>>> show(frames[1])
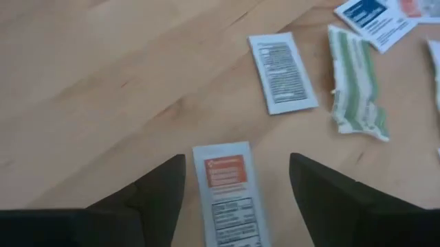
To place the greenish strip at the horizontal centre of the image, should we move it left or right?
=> Left.
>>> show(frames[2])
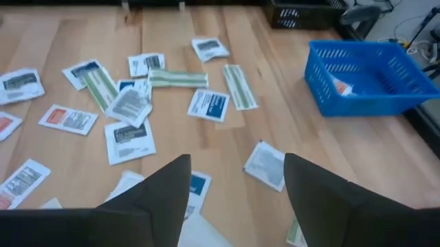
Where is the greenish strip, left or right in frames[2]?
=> Left.
